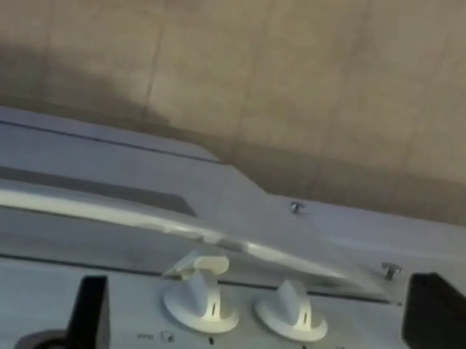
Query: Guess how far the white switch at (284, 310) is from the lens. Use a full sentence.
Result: The depth of the white switch at (284, 310) is 16.9 inches.
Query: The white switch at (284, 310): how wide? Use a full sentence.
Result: The white switch at (284, 310) is roughly 1.4 inches across.
